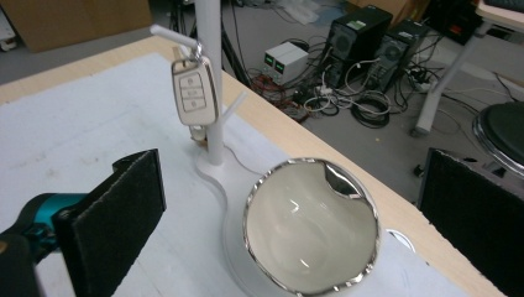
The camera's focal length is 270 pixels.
I'd like the real length of the white car key fob, please.
Based on the photo, the length of the white car key fob is estimated at 0.061m.
Any idea how wide the white car key fob is?
A gripper closing on the white car key fob needs an opening of about 0.037m.
Which sits further from the lens, the white car key fob or the white bowl?
Between the white bowl and the white car key fob, the more distant from the lens is the white bowl.
